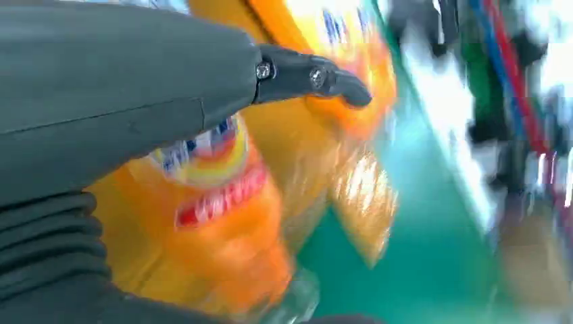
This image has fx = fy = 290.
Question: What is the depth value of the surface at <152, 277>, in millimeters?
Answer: About 196 mm.

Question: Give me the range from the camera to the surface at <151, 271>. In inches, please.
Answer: About 7.7 in from the camera.

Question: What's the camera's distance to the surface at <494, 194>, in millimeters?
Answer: Approximately 833 mm.

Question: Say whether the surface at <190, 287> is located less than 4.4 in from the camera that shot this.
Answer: no

